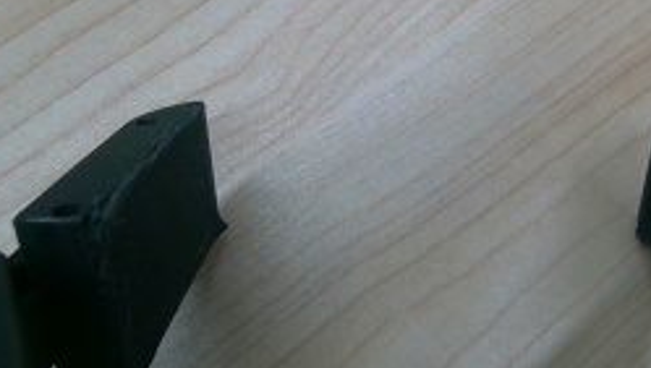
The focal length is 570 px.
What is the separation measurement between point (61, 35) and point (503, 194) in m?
0.098

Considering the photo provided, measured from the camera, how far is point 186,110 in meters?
0.093

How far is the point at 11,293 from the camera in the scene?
0.067 m

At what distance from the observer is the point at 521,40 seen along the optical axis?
0.380 ft

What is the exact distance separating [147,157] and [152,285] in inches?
0.68

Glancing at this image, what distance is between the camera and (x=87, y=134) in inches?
4.60

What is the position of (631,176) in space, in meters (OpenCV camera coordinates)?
(0.059, -0.001, 0.103)

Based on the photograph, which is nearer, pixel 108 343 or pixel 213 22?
pixel 108 343

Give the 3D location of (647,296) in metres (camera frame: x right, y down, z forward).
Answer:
(0.057, 0.020, 0.095)

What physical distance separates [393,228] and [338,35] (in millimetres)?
44

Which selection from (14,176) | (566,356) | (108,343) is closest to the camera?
(108,343)

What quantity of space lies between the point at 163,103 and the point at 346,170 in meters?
0.040

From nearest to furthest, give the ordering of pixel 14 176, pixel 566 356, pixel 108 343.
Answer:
pixel 108 343 → pixel 566 356 → pixel 14 176

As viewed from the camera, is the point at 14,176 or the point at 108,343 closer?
the point at 108,343

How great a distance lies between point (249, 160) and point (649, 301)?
0.078 metres

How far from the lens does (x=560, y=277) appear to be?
98 mm

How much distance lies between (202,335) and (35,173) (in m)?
0.046

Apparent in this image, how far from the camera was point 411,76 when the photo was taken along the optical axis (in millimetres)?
115

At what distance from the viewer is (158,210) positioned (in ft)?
0.265

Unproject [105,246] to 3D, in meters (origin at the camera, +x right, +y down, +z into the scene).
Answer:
(-0.025, 0.007, 0.069)

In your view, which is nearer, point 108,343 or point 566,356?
point 108,343

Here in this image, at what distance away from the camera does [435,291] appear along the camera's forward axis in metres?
0.099

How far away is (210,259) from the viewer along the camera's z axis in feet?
0.346
